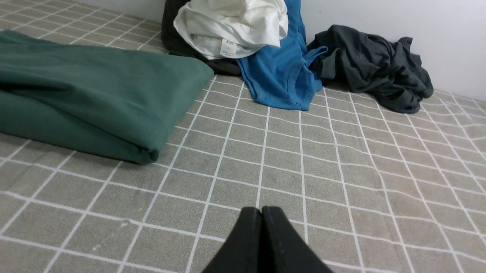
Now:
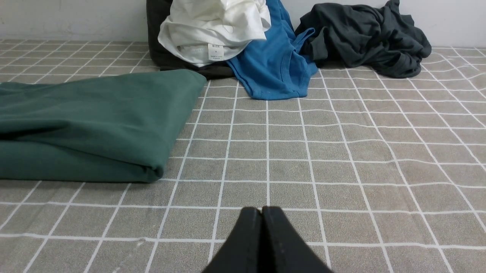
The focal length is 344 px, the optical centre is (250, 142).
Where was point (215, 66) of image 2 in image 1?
[225, 62]
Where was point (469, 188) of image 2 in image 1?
[451, 229]
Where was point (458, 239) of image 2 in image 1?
out of view
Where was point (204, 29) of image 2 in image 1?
[222, 23]
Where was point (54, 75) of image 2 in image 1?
[60, 34]
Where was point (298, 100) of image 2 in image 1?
[299, 113]
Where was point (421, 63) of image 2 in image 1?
[421, 103]
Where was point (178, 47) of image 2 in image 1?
[192, 35]
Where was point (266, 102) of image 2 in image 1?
[268, 108]
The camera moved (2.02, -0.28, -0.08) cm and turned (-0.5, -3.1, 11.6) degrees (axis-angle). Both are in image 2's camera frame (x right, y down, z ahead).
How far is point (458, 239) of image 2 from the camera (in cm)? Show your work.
In image 1: out of view, so can't triangulate
Estimated depth ≈ 30.4 cm
